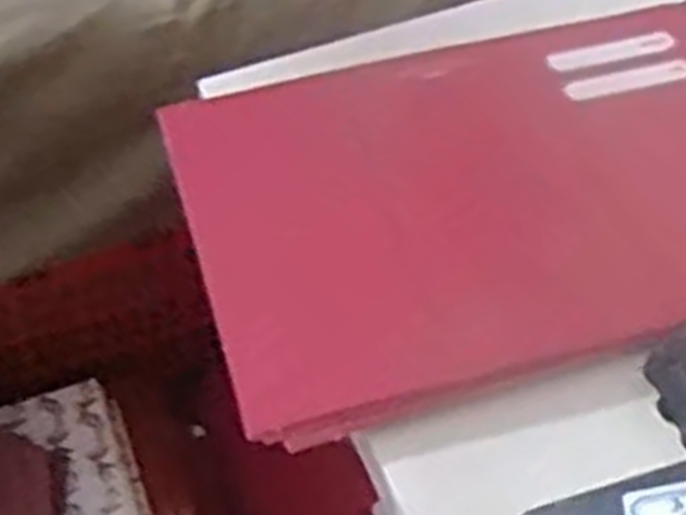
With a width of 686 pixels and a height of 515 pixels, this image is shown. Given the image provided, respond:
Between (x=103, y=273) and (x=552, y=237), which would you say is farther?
(x=103, y=273)

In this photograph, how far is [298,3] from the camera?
75.0 centimetres

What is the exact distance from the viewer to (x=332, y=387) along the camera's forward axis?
452 mm

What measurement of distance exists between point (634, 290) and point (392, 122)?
13.2 centimetres

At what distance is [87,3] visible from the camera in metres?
0.717

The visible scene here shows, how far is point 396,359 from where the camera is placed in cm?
46.4

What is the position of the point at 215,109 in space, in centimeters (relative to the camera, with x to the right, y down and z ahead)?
(-5.9, -6.9, 53.4)

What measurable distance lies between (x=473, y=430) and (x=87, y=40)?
0.385 metres

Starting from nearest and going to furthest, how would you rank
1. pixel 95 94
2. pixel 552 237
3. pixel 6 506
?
pixel 552 237 → pixel 95 94 → pixel 6 506

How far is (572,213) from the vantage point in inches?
20.12

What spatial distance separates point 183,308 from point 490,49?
44.6 centimetres

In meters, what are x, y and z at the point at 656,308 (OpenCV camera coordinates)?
(0.128, 0.021, 0.481)

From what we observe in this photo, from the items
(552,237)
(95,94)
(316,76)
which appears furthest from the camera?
(95,94)

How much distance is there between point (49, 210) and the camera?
0.754m

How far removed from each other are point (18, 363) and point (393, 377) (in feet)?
1.675

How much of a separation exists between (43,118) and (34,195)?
0.201ft

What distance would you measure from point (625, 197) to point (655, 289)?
0.050 metres

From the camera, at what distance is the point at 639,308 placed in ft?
1.575

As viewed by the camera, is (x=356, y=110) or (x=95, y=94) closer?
(x=356, y=110)

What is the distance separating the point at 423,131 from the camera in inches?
20.89

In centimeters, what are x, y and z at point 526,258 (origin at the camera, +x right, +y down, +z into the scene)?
(7.7, 0.0, 49.4)

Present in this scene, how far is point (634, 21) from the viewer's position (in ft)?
1.888
